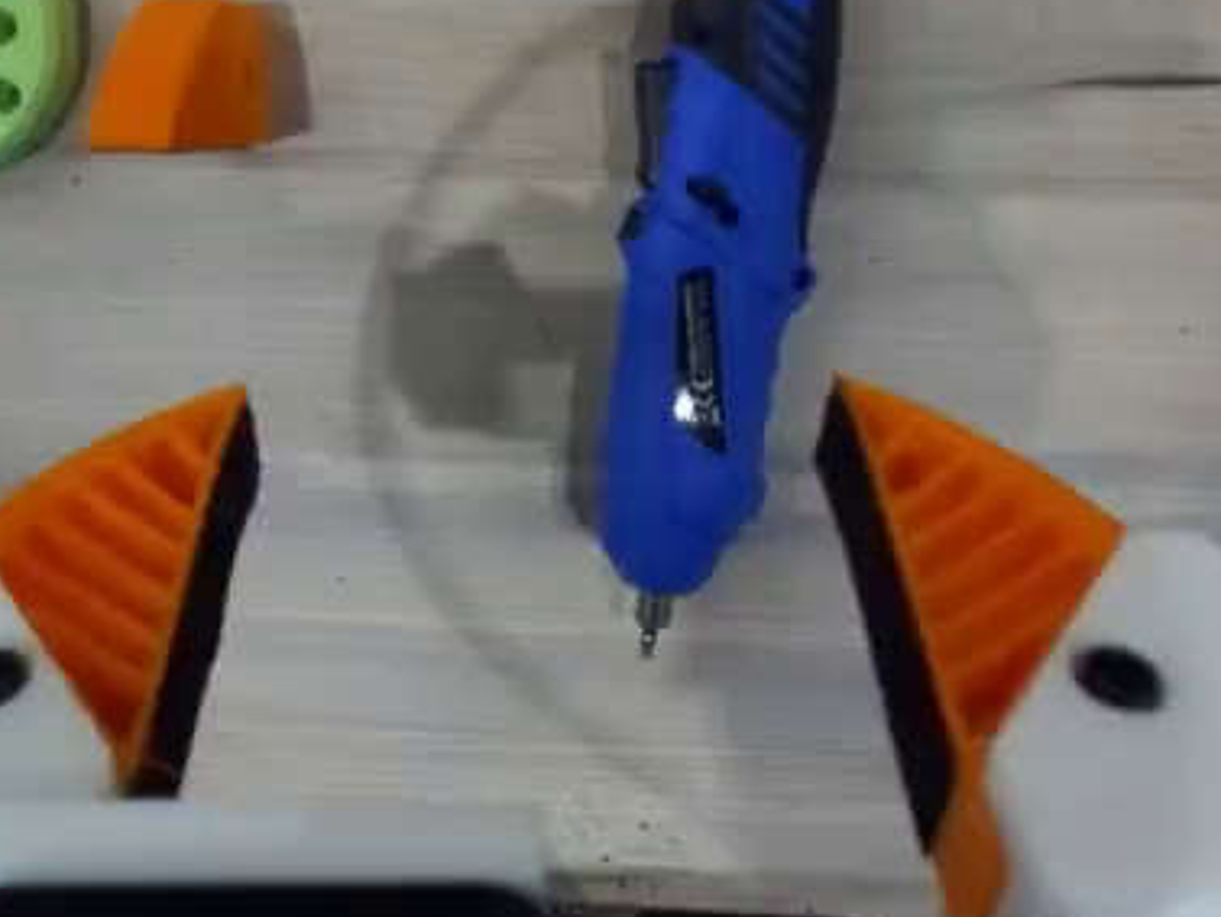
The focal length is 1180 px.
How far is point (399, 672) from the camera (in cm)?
39.0
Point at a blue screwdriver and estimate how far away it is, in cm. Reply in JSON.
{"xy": [740, 85], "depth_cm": 31.1}
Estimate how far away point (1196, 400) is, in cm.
35.9
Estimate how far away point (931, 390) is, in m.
0.361
